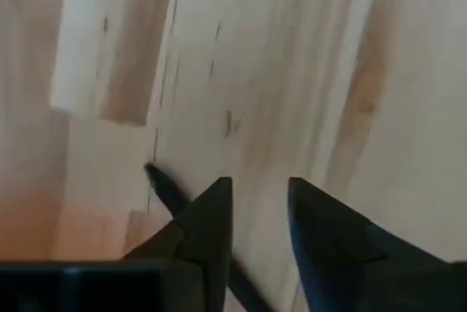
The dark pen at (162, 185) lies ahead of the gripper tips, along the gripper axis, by 5.4 centimetres.
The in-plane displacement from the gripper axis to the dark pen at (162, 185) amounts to 4.6 centimetres to the left and 2.6 centimetres down.
